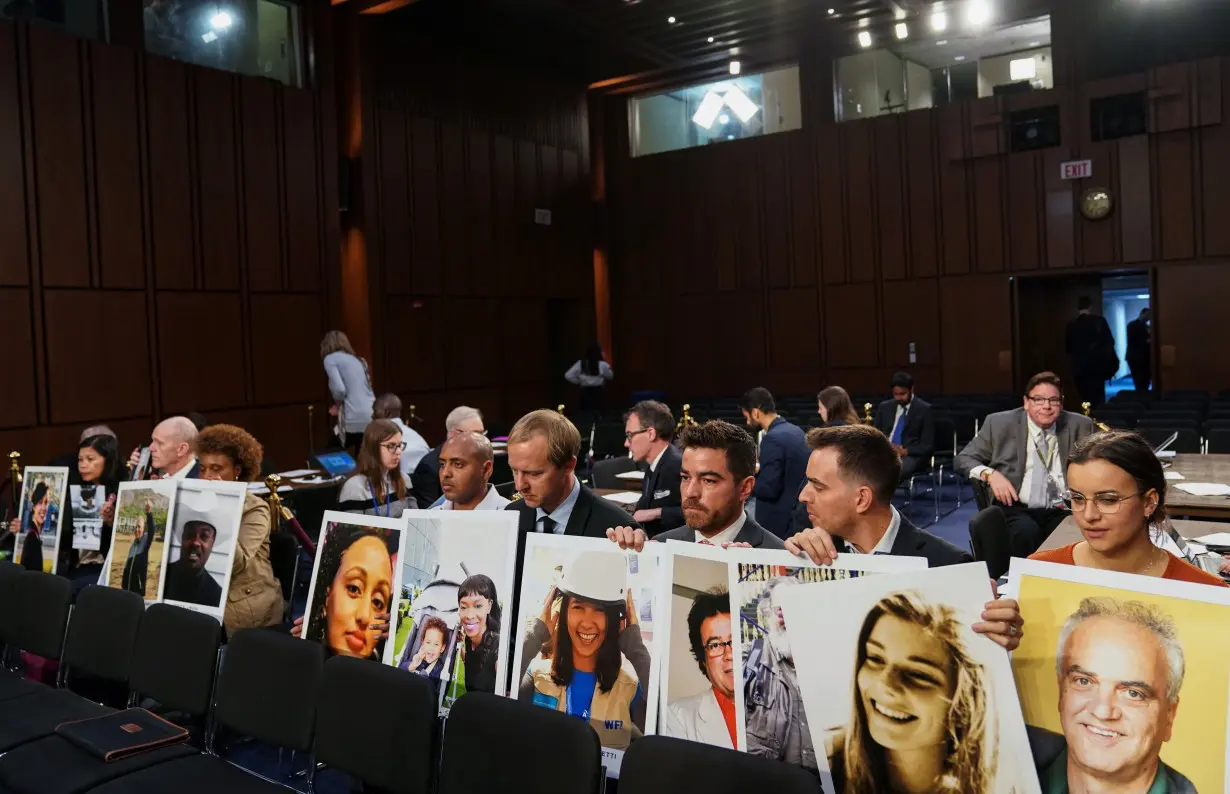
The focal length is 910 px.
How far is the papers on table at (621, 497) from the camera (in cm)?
564.6
